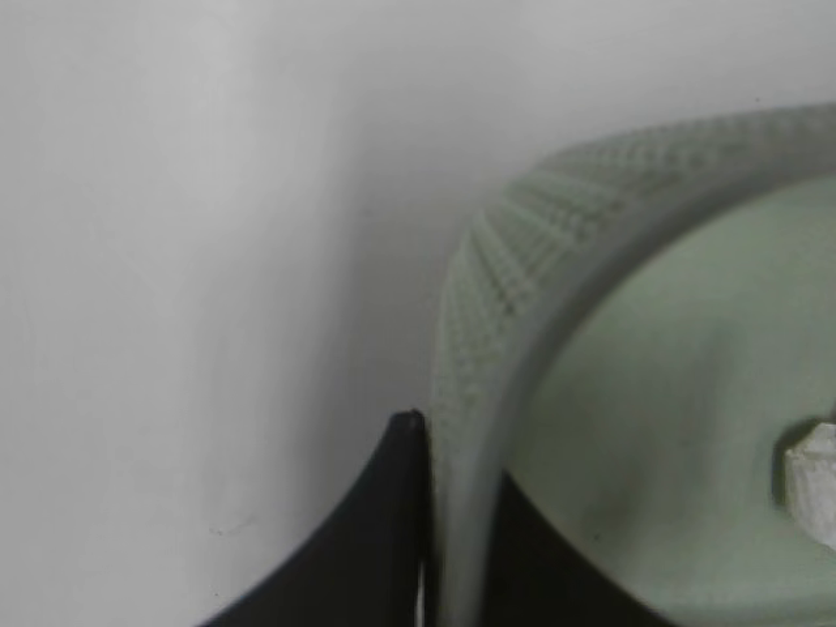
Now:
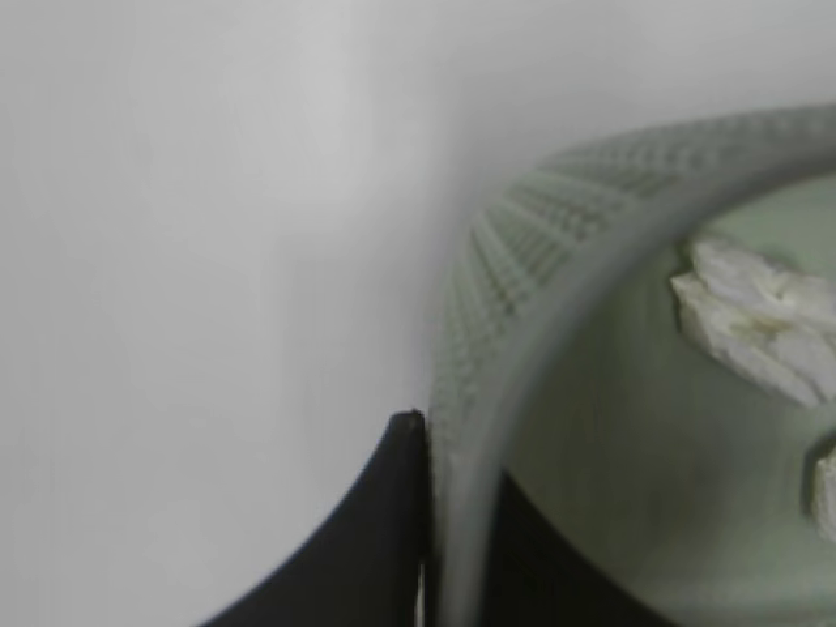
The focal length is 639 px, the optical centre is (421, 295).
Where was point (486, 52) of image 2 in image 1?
[327, 35]
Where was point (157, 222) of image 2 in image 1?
out of view
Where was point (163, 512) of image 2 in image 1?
out of view
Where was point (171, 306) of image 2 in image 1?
out of view
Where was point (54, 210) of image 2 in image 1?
out of view
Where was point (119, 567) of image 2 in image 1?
out of view
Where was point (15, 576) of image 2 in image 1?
out of view
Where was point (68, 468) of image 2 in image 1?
out of view
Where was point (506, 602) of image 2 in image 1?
on the gripper
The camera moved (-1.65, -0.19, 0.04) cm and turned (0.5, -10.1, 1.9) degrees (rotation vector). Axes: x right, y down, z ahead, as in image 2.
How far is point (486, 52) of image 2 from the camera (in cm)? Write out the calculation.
In image 1: (327, 35)
Lens distortion: small
With the camera's turn undone = (327, 35) rotated by (-0.5, 10.1, -1.9) degrees = (432, 46)
Disparity in x = 432 - 486 = -54 px
Pixels from centre = 432 - 421 = 11 px
Depth = (focal length · move right - pixels from centre · move ahead) / disparity = (639 · (-1.65) - 11 · 0.04) / (-54) = (-1054.35 - 0.44) / (-54) = -1054.79 / (-54) = 19.5 cm
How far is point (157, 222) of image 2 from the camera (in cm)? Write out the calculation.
In image 1: out of view, so can't triangulate
Estimated depth ≈ 22.7 cm
